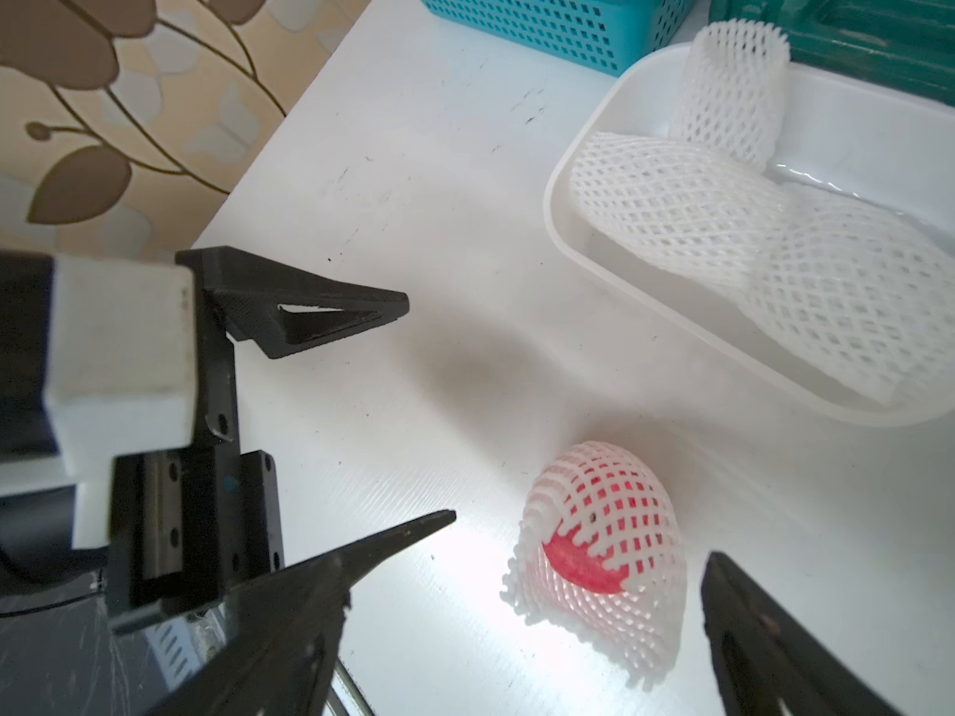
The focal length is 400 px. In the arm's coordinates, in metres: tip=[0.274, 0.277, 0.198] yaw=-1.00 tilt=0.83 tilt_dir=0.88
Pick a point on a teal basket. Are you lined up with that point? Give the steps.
Teal basket: pixel (601, 36)
Where the gripper would land if lowered straight down: (591, 534)
Gap right in the picture ≈ 0.021 m
Gap up in the picture ≈ 0.332 m
Picture right, in the arm's axes = (cos(yaw), sin(yaw)) = (cos(-1.00), sin(-1.00)) = (0.540, -0.841)
Picture up, in the arm's axes = (-sin(yaw), cos(yaw)) = (0.841, 0.540)
Move = gap right × picture right + gap up × picture up = 0.021 × (0.540, -0.841) + 0.332 × (0.841, 0.540) = (0.291, 0.162) m
Target = tip + move = (0.274, 0.277) + (0.291, 0.162) = (0.565, 0.439) m
Distance to move = √(0.291² + 0.162²) = 0.333 m
Lined up (within 0.02 m)? 0.333 ≥ 0.02, so no
